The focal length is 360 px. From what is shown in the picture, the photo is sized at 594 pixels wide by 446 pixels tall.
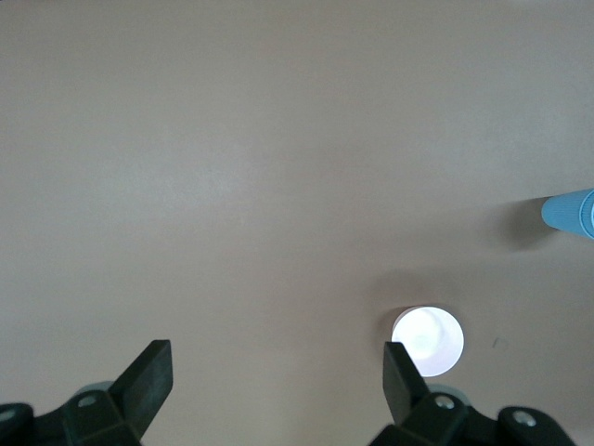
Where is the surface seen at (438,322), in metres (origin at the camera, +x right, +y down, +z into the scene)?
(0.239, 0.165, 0.617)

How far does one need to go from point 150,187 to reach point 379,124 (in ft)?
1.340

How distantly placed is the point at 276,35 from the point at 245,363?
0.571m

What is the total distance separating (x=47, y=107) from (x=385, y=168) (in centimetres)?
59.5

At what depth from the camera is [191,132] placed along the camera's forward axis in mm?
617

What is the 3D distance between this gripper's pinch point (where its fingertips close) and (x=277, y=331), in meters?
0.491

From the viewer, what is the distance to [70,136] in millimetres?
623

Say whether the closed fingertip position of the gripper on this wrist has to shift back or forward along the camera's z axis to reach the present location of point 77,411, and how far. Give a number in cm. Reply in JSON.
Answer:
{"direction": "back", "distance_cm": 6.4}

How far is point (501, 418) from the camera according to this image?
0.322 ft

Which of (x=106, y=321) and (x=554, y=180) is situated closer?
(x=554, y=180)

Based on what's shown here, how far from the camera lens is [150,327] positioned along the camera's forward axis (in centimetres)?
64.4

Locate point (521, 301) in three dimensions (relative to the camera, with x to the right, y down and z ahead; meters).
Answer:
(0.386, 0.130, 0.623)

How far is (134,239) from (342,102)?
434 millimetres

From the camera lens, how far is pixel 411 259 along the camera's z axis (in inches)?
24.53

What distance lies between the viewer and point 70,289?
64.3cm

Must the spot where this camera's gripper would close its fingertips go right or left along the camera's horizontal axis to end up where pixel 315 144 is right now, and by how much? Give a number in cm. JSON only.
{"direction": "right", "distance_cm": 3.6}

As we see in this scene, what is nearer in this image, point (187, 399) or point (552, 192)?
point (552, 192)

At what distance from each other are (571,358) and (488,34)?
574mm

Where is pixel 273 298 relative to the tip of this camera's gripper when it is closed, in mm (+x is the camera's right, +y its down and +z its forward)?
(-36, 64, 470)

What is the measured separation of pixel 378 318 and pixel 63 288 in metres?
0.567

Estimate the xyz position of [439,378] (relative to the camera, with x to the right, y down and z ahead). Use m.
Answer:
(0.249, 0.270, 0.636)

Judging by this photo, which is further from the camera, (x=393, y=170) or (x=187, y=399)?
(x=187, y=399)

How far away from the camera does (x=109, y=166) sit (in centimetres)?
62.5

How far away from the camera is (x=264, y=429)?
0.652 metres

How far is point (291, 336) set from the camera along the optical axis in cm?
63.8
